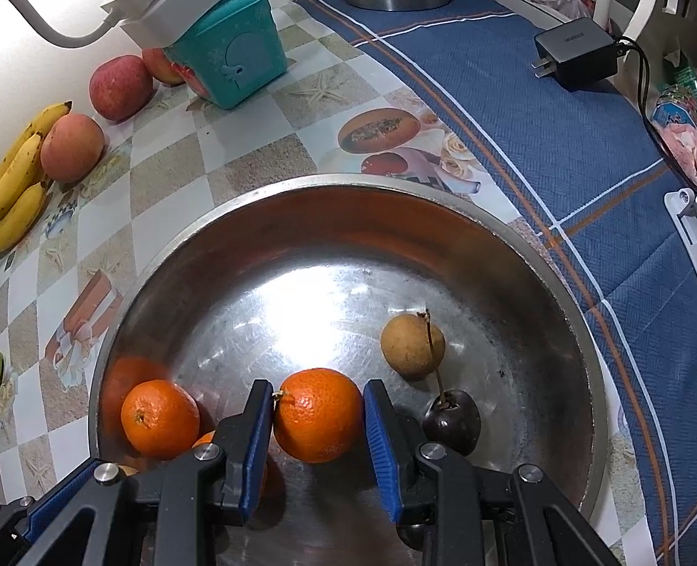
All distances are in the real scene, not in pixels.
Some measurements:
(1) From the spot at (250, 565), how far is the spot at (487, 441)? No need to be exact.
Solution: 13 cm
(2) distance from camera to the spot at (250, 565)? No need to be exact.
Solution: 11 cm
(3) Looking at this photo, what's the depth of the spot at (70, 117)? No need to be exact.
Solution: 20 cm
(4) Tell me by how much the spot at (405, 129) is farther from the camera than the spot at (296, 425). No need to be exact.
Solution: 9 cm
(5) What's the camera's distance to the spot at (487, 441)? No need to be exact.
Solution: 12 cm
